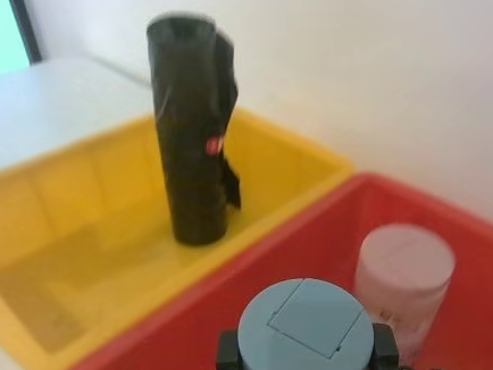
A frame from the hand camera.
**Of the pink-lidded jar at pixel <404, 271> and the blue-lidded jar at pixel <302, 338>, which lies nearer to the camera?**
The blue-lidded jar

**What length does the garbage bag have? Round it.**
16 centimetres

**how far between the garbage bag at pixel <191, 149> and the blue-lidded jar at pixel <302, 338>
Round it.**
18 centimetres

**Looking at the picture, what's the actual width of the garbage bag? Round it.**
5 centimetres

**depth of the garbage bag
Round it.**
30 centimetres

